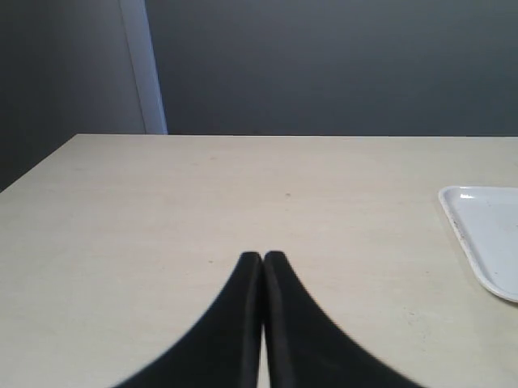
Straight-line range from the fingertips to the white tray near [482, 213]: 17.2 in.
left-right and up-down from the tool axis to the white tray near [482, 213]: Right by 10.3 in, down by 5.3 in.
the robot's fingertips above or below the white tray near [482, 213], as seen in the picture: Below.
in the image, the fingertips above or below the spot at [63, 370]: Above.
